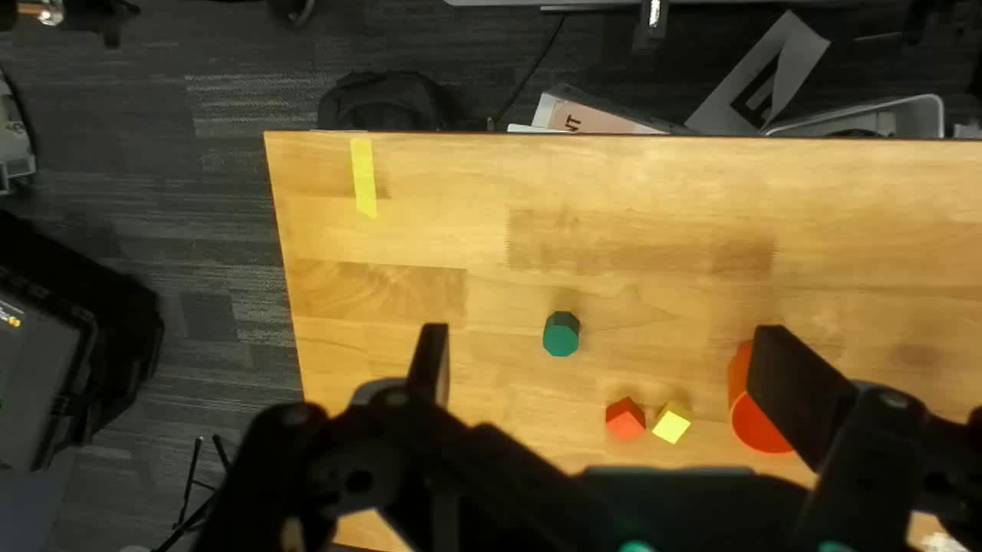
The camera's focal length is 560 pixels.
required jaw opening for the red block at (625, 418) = 45 mm
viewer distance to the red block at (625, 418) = 628 mm
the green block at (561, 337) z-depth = 595 mm
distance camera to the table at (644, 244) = 584 mm
